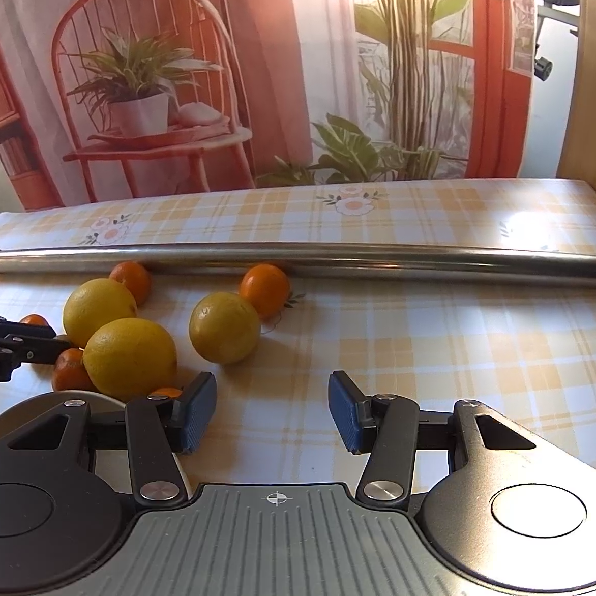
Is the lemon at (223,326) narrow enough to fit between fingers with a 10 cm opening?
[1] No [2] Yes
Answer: 2
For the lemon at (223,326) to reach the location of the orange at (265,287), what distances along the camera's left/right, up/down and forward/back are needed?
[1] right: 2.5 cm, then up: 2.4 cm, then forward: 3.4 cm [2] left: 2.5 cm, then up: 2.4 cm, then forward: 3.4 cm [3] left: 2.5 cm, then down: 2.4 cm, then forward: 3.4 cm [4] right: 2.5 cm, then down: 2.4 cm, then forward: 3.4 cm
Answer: 1
